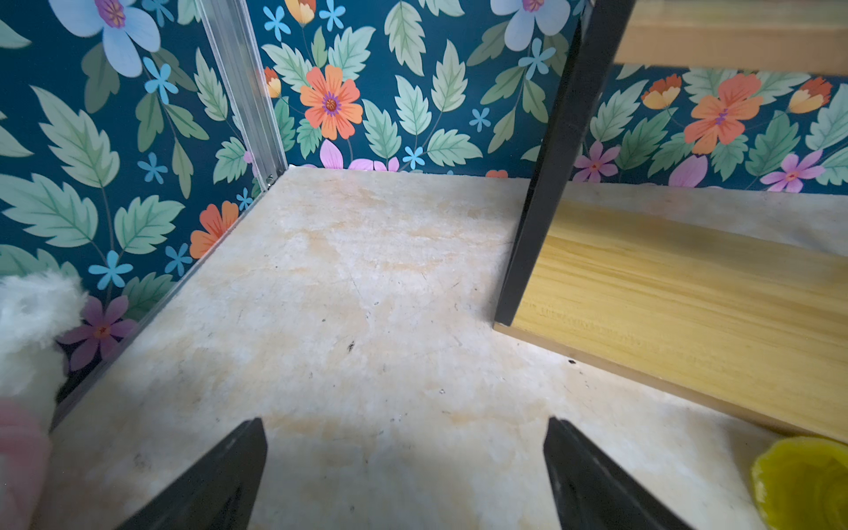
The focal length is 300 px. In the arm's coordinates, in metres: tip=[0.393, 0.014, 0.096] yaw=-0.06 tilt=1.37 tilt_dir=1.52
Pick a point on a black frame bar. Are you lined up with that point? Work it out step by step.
Black frame bar: at (587, 70)
Spot straight below the gripper: (411, 517)
Offset right in the image: about 0.064 m
Offset up in the image: about 0.080 m
Image right, in the arm's axes = (cos(yaw), sin(yaw)) = (cos(-0.06), sin(-0.06)) = (0.998, -0.060)
Image up, in the arm's axes = (-sin(yaw), cos(yaw)) = (0.060, 0.998)
Move = offset right * image right + offset up * image up = 0.064 * (0.998, -0.060) + 0.080 * (0.060, 0.998) = (0.069, 0.076) m
New position = tip + move = (0.393, 0.014) + (0.069, 0.076) = (0.462, 0.090) m
Distance to move = sqrt(0.069^2 + 0.076^2) = 0.103 m
Lined up (within 0.02 m)? 0.103 >= 0.02, so no
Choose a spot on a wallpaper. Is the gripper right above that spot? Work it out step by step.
Wallpaper: at (128, 186)
Spot straight below the gripper: (411, 517)
Offset right in the image: about -0.268 m
Offset up in the image: about 0.220 m
Image right, in the arm's axes = (cos(yaw), sin(yaw)) = (cos(-0.06), sin(-0.06)) = (0.998, -0.060)
Image up, in the arm's axes = (-sin(yaw), cos(yaw)) = (0.060, 0.998)
Move = offset right * image right + offset up * image up = -0.268 * (0.998, -0.060) + 0.220 * (0.060, 0.998) = (-0.254, 0.236) m
New position = tip + move = (0.393, 0.014) + (-0.254, 0.236) = (0.139, 0.250) m
Distance to move = sqrt((-0.254)^2 + 0.236^2) = 0.347 m
Lined up (within 0.02 m)? 0.347 >= 0.02, so no
